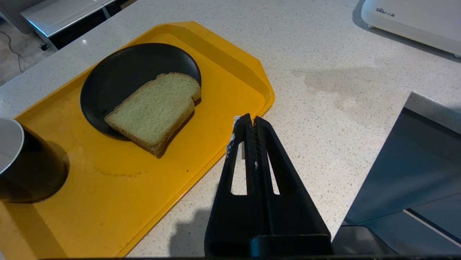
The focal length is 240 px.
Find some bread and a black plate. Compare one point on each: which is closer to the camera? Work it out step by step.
Bread: at (151, 114), depth ≈ 34.4 cm
Black plate: at (131, 67), depth ≈ 42.2 cm
Compare the depths: 34.4 < 42.2
Closer to the camera: bread
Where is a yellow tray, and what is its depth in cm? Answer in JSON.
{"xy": [124, 187], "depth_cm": 32.9}
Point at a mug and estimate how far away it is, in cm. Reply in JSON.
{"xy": [32, 167], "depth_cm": 27.3}
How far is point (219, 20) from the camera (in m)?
0.509
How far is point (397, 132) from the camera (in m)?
0.504
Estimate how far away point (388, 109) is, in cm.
39.0
